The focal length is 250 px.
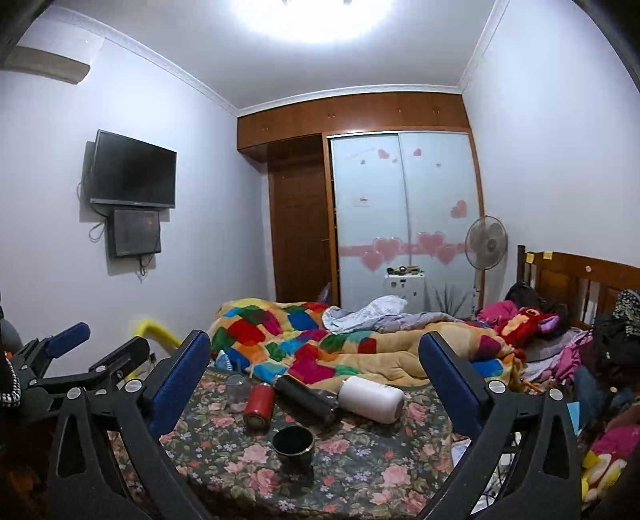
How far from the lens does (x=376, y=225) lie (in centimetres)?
226.9

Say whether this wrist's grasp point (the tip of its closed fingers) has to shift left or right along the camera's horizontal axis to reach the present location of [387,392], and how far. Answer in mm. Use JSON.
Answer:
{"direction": "right", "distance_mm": 153}

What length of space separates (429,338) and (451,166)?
2.48 m

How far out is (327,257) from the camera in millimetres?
3029

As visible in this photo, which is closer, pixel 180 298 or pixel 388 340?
pixel 388 340

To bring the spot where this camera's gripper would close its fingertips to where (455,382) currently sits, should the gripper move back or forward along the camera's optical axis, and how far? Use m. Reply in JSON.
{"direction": "back", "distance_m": 0.050}

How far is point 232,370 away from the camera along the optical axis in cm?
83.3

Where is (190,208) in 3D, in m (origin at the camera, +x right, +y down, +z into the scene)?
(-0.995, -0.460, 1.818)

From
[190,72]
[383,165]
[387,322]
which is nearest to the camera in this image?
[387,322]

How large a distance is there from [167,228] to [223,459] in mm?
1632

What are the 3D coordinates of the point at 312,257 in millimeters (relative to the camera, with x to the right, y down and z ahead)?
(7, -88, 3090)

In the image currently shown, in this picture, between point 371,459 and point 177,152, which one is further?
point 177,152

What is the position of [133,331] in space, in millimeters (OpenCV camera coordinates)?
(-1112, 415, 1213)

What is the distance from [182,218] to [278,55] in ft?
5.14

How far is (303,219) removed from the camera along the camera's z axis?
10.056ft

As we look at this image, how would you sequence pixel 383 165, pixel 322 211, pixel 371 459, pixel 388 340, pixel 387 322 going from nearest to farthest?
pixel 371 459 → pixel 388 340 → pixel 387 322 → pixel 383 165 → pixel 322 211

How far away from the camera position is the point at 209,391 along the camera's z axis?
0.59 meters

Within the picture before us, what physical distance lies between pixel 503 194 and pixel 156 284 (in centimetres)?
269.6

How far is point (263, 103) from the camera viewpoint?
2333 mm

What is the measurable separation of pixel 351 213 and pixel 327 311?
1.27 meters

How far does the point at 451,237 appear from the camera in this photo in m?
2.07

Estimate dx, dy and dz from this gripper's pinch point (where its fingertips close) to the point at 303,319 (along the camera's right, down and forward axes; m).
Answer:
(-0.044, 0.254, 1.161)

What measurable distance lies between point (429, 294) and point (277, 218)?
2049 millimetres

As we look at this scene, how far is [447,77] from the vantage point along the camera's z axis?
1.63 m

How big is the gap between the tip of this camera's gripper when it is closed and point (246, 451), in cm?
44.5

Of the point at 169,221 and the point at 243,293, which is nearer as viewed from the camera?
the point at 169,221

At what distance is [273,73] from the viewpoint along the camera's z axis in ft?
5.72
